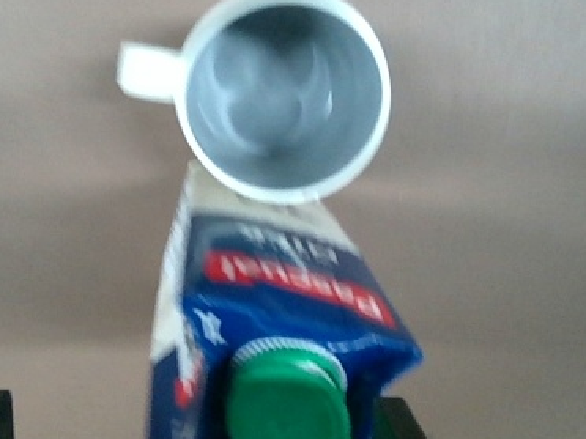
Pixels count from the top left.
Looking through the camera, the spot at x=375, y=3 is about 12.5 in away.
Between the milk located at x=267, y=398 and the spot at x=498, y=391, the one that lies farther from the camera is the spot at x=498, y=391.
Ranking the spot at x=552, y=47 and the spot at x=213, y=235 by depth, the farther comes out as the spot at x=552, y=47.
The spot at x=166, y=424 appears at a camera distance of 6.7 in.
